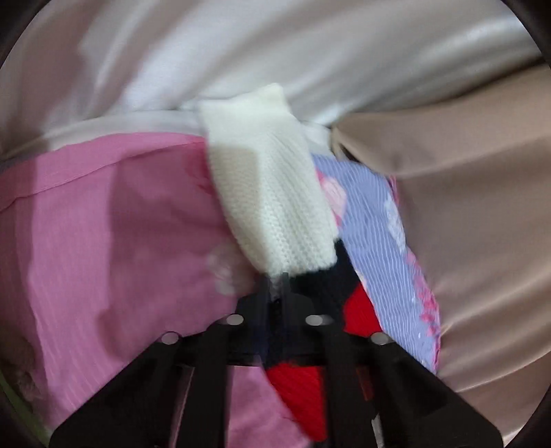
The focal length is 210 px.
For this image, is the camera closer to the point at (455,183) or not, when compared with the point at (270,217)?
Nope
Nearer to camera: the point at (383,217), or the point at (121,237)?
The point at (121,237)
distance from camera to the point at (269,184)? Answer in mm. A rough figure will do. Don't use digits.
One hundred thirty-one millimetres
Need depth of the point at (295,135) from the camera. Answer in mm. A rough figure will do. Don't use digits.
One hundred forty-six millimetres
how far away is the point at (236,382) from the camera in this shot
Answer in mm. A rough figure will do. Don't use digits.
One hundred three millimetres
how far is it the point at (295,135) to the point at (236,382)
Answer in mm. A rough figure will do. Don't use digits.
One hundred seventy-three millimetres
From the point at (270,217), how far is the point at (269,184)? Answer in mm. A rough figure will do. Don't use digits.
Twenty-two millimetres
